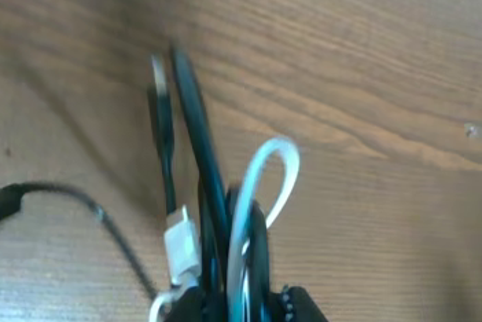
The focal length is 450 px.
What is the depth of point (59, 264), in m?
0.246
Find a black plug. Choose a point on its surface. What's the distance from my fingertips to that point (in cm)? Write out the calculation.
Where the fingertips would meet: at (243, 312), depth ≈ 9.5 cm
Black plug: at (157, 94), depth ≈ 28.1 cm
Ahead = object depth − fingertip depth = 28.1 − 9.5 = 18.6 cm
Right of the fingertips ≈ -5.6 cm
Down from the fingertips ≈ -7.2 cm
Straight-line distance = √(ahead² + right² + down²) = √(18.6² + (-5.6)² + (-7.2)²) = 20.7 cm
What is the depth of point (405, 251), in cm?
37.0
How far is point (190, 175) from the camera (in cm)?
28.7
